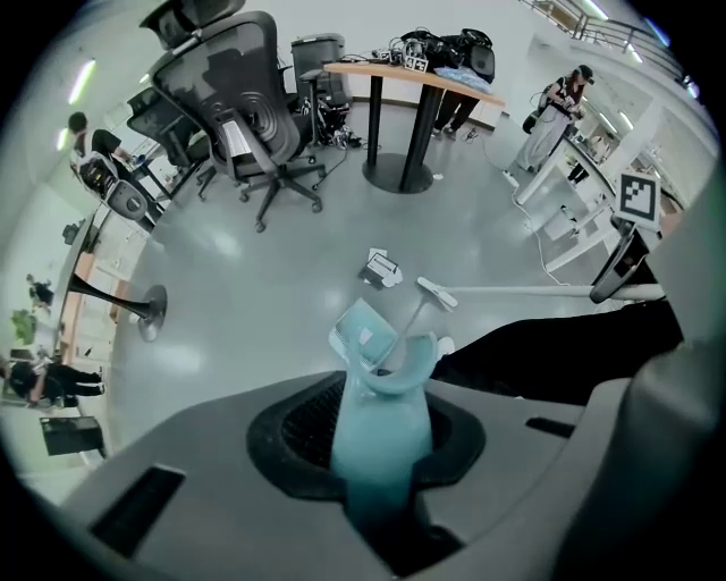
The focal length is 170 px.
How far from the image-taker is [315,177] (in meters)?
1.228

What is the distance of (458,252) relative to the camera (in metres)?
0.997

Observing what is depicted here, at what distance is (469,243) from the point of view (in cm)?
102.9

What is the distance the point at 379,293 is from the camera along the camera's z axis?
89.0 cm

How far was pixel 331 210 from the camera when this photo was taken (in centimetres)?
109.2

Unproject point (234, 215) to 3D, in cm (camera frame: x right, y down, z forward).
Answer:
(-101.6, -58.7, 109.8)

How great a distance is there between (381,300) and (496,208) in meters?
1.351

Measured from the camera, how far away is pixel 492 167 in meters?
1.477

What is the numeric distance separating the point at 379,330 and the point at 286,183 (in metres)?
1.102

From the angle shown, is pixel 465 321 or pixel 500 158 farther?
pixel 500 158

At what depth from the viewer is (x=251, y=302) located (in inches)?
34.00

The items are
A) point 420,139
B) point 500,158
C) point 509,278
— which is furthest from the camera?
point 500,158

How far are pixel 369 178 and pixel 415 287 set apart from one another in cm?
95.3

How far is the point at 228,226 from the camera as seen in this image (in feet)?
3.476

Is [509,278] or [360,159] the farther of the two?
[360,159]

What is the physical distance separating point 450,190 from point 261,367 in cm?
181.5

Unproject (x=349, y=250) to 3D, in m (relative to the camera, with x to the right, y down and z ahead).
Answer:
(-0.078, -0.229, 0.979)

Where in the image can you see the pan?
[360,330]
